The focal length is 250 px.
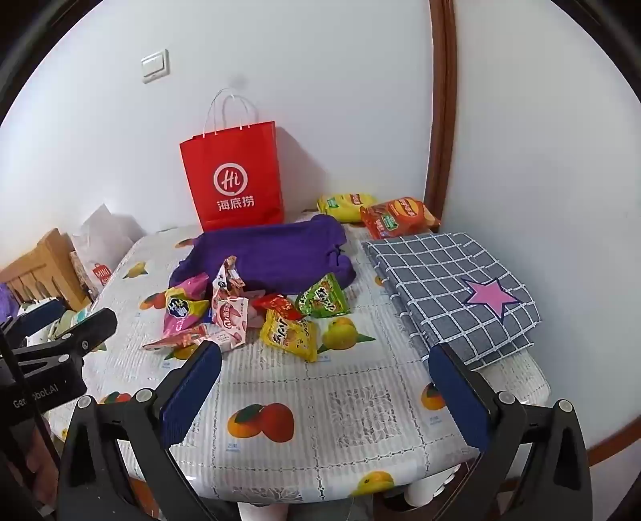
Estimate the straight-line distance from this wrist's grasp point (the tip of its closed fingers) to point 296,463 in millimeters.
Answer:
194

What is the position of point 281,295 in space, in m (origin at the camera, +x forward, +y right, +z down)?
(0.413, -0.075, 0.040)

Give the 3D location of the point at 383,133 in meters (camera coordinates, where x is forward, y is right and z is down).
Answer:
(0.613, 0.167, -0.398)

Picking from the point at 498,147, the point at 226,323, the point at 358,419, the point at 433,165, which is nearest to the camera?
the point at 358,419

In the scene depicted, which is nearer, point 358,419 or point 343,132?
point 358,419

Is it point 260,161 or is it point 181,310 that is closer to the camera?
point 181,310

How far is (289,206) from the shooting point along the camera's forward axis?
72.1 cm

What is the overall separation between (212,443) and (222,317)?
18.4 cm

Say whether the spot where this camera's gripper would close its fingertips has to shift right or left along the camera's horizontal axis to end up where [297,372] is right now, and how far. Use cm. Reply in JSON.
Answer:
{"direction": "left", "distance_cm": 3.9}

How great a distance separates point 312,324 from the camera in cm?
36.7

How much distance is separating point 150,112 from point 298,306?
67.6 centimetres

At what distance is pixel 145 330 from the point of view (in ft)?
1.175

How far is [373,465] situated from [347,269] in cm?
31.3

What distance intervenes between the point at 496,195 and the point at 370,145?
374 millimetres

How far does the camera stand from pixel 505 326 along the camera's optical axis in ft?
1.001

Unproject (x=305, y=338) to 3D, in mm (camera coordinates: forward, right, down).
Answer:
(323, -27, 89)

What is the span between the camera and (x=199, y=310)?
37.2 centimetres

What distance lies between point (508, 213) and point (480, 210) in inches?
4.24

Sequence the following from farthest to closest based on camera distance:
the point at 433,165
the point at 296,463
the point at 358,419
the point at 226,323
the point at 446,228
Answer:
the point at 446,228, the point at 433,165, the point at 226,323, the point at 358,419, the point at 296,463

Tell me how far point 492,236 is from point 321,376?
0.528 metres

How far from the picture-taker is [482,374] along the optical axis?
27.4 cm

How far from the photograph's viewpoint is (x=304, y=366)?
31.4 centimetres

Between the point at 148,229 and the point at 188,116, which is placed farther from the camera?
the point at 148,229

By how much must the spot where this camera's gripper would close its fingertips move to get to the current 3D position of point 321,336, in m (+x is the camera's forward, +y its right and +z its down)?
(0.228, -0.008, 0.059)

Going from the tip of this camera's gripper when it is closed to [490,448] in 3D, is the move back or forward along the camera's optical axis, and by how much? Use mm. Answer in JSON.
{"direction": "back", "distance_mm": 87}

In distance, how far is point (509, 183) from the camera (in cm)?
41.7

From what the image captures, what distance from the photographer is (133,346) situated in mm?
328
